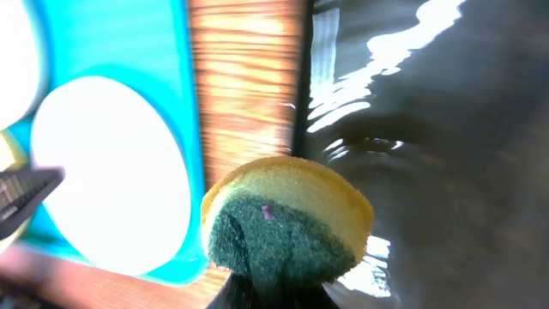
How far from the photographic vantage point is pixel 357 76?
0.589 feet

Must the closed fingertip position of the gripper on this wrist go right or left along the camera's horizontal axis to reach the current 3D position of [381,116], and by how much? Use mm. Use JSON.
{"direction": "right", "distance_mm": 71}

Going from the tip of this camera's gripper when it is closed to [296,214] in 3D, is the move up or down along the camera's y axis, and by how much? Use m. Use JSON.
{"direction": "up", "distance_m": 0.019}

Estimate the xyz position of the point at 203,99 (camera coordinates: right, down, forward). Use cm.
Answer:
(-5.6, -4.4, 22.9)

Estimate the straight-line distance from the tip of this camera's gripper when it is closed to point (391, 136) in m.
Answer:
0.12

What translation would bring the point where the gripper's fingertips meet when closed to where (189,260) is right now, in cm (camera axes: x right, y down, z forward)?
(-8.1, 7.0, 17.7)

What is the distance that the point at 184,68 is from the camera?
0.23 m

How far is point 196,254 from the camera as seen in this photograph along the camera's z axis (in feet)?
0.88

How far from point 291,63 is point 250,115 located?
50 millimetres

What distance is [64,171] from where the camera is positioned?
1.020 feet

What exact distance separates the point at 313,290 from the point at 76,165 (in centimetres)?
32.8

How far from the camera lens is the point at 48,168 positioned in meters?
0.28

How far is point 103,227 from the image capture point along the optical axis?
308 millimetres

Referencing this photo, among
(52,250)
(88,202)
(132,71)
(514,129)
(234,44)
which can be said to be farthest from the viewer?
(52,250)

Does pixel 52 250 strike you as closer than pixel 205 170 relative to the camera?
No

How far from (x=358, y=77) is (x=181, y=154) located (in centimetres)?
15.9

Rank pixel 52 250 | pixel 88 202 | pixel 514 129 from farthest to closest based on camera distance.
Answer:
pixel 52 250, pixel 88 202, pixel 514 129

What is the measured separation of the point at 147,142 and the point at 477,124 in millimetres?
255

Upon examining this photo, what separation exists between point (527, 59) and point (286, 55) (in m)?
0.14

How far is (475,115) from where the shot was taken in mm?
159

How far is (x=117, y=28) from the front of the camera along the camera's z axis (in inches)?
9.63

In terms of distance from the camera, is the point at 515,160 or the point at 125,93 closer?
the point at 515,160

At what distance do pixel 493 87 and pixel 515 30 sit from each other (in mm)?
29

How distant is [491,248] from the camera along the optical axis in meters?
0.17

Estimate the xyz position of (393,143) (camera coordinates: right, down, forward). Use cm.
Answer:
(7.8, -0.6, 18.0)

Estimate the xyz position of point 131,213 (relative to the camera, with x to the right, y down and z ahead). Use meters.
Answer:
(-0.145, 0.062, 0.286)
